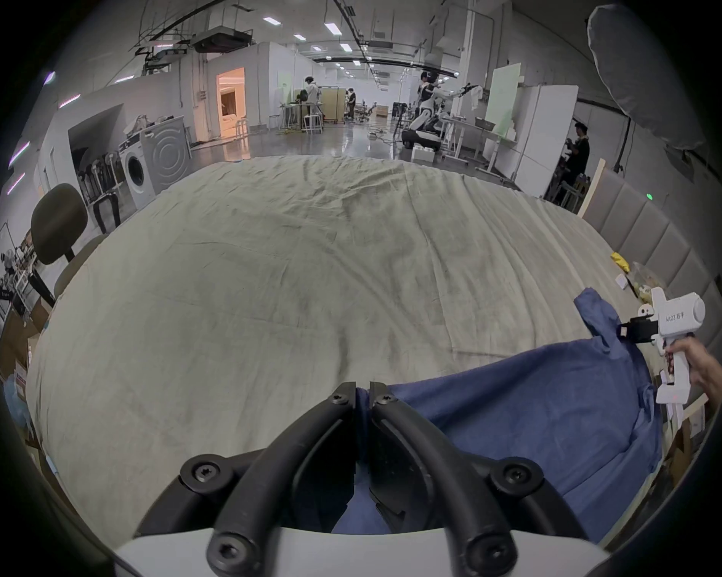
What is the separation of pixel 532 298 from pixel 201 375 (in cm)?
46.0

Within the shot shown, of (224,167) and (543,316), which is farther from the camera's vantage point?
(224,167)

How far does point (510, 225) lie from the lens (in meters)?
0.46

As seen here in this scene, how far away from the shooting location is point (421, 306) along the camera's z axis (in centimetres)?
25.4

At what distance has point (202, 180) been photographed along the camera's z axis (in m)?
0.58

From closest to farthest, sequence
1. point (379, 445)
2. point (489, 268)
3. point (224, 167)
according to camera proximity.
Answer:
1. point (379, 445)
2. point (489, 268)
3. point (224, 167)

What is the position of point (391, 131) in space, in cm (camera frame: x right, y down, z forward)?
(74.7, -393.3, 447.8)

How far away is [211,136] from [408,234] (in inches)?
308.18

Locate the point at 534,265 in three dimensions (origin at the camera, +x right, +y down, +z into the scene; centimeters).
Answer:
(35.0, -4.7, 34.7)

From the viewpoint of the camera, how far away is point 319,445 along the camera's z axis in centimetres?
6.0

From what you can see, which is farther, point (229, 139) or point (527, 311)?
point (229, 139)

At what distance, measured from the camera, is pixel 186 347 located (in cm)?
18.6

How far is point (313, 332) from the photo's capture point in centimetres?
21.9

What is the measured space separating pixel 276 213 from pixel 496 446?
472 millimetres

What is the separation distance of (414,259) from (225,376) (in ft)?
0.93

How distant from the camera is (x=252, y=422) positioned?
0.493 feet

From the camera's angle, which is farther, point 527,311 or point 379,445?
point 527,311

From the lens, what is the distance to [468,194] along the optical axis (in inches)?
22.16

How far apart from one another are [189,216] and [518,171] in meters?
3.84

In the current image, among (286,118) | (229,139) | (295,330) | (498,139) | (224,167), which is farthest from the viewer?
(286,118)

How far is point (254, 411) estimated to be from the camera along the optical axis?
157mm

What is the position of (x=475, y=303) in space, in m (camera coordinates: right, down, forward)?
(0.154, 0.020, 0.264)

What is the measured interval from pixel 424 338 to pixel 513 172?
3830 millimetres
